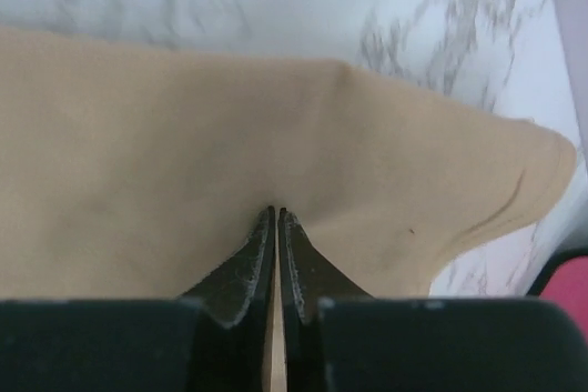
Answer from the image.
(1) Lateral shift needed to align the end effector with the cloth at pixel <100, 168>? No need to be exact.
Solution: left: 2 in
